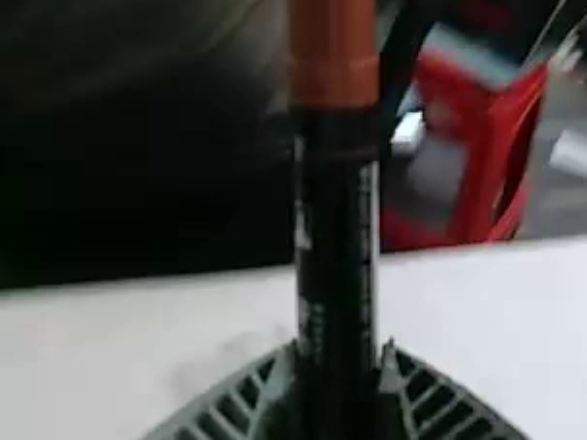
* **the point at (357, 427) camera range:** 128 millimetres
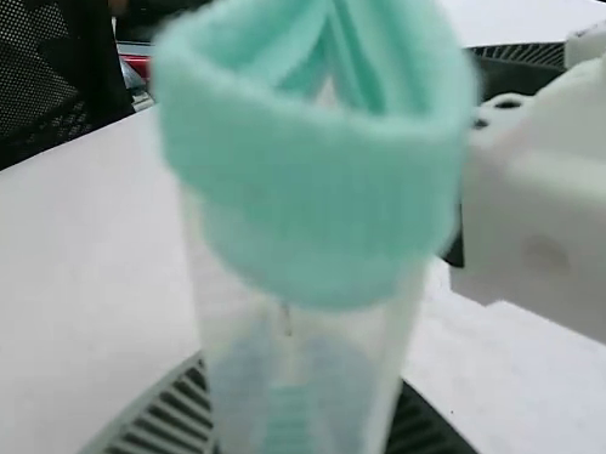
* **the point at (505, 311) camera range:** 267 millimetres
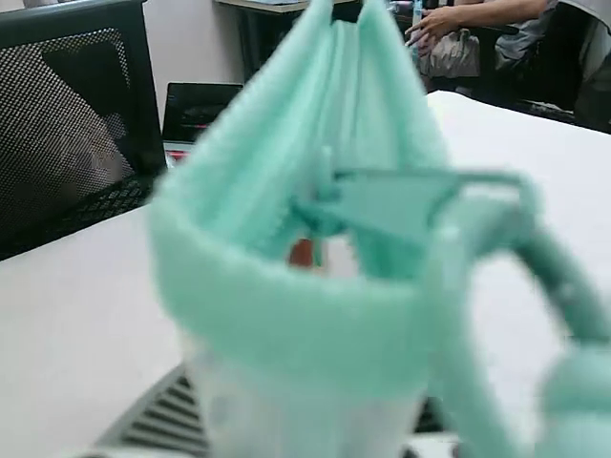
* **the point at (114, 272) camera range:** 337 millimetres
